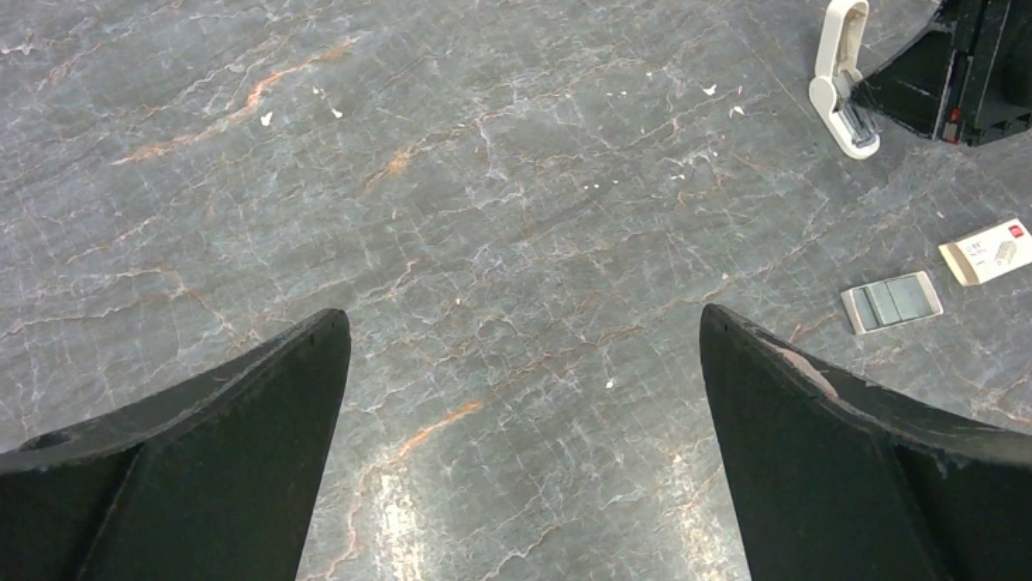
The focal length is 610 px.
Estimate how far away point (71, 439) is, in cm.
7.4
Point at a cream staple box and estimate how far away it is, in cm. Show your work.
Location: (1000, 248)
Edges: (950, 269), (1031, 235)
Span in the image = √((1031 − 950)² + (269 − 235)²) = 88 px
True span ≈ 5.8 cm
Distance from the camera = focal length × true span ÷ span in the image = 610 × 5.8 ÷ 88 = 40.2 cm
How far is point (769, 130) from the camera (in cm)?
43.9
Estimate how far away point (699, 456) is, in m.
0.36
